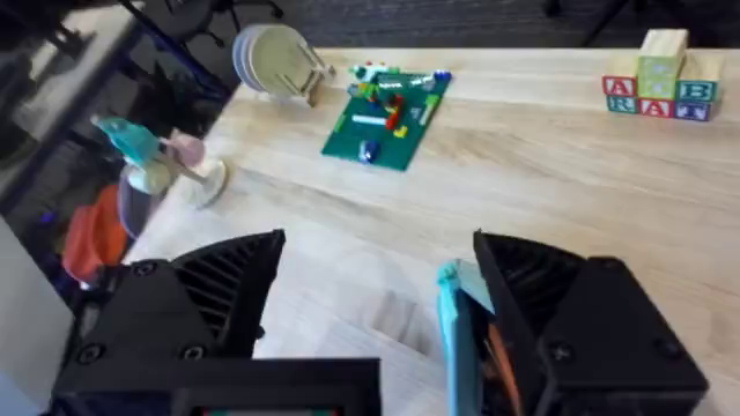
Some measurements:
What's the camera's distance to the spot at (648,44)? approx. 37.7 cm
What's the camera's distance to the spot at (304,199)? approx. 62.8 cm
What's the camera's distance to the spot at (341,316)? approx. 50.3 cm
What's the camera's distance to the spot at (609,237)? approx. 40.1 cm
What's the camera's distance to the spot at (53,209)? approx. 257.7 cm
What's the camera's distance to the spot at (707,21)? approx. 133.1 cm
